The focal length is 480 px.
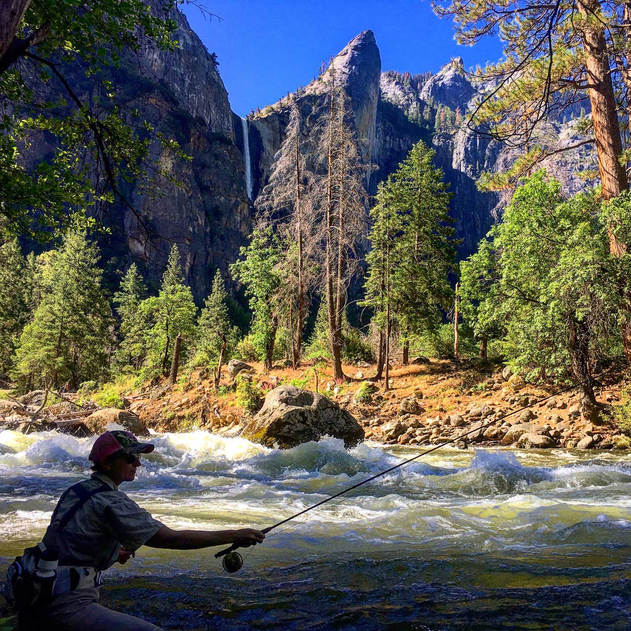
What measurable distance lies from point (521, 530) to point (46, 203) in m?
7.02

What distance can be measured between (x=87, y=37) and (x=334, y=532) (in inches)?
249

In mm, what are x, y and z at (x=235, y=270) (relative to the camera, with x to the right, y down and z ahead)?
(-4666, -2615, 28000)

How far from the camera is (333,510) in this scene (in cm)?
645

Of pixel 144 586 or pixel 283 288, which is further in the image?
pixel 283 288

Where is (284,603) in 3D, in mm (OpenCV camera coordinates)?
(-215, 2008, 3330)

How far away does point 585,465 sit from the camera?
951 centimetres

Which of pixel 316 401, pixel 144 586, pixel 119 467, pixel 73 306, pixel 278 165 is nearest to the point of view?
pixel 119 467

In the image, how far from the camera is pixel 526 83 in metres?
11.1

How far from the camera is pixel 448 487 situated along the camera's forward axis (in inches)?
315

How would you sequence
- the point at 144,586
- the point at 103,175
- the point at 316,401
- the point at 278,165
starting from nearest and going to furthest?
the point at 144,586
the point at 103,175
the point at 316,401
the point at 278,165

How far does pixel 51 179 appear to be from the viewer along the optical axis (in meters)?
5.82

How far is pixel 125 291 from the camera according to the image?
49938mm

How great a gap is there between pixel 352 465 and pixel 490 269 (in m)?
14.7

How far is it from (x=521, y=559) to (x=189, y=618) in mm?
2934

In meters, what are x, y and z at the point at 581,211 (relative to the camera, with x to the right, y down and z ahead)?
(7.88, -3.09, 14.16)

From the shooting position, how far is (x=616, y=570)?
12.8ft

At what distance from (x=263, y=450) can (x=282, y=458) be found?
1237 mm

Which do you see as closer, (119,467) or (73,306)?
(119,467)

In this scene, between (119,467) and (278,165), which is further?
(278,165)

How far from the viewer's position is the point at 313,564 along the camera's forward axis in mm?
4246

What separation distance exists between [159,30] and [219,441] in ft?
33.7

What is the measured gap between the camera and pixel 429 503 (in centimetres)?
680
